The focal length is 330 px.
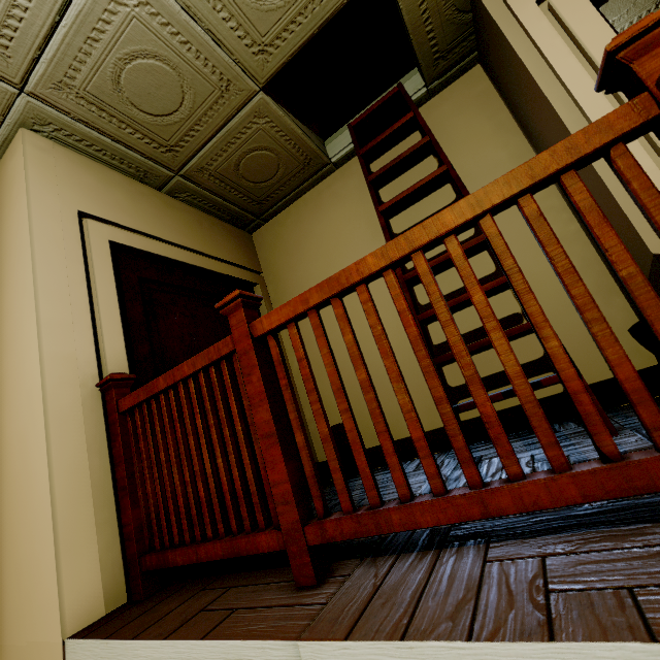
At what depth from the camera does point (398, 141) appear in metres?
2.69

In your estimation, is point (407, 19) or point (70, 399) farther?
point (407, 19)

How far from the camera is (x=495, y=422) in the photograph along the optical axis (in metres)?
0.88

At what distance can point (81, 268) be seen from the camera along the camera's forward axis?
6.69 ft

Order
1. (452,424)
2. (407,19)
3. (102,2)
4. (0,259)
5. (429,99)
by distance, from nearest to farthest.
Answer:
(452,424) → (102,2) → (0,259) → (407,19) → (429,99)

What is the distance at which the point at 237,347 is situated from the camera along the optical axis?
52.4 inches

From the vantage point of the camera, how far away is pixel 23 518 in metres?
1.61

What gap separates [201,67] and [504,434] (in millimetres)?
2640

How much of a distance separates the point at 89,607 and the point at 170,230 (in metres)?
2.49

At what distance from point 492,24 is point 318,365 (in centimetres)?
280

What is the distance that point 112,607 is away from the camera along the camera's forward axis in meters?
1.51

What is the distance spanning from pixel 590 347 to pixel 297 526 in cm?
221

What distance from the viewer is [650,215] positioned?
2.48ft

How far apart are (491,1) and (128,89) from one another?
91.3 inches

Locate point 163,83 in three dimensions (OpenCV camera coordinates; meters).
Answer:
(-1.07, -1.59, 2.12)

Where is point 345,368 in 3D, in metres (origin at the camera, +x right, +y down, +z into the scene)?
(0.15, 0.36, 3.10)

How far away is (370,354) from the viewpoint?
9.80 ft

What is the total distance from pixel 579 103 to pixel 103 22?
8.36 ft

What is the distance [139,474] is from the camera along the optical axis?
1.65 m

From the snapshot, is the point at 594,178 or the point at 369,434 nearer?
the point at 594,178

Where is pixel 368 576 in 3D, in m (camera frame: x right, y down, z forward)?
(0.12, 0.75, 1.01)

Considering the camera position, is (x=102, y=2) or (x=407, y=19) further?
(x=407, y=19)

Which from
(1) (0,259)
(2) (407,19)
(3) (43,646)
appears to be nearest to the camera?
(3) (43,646)
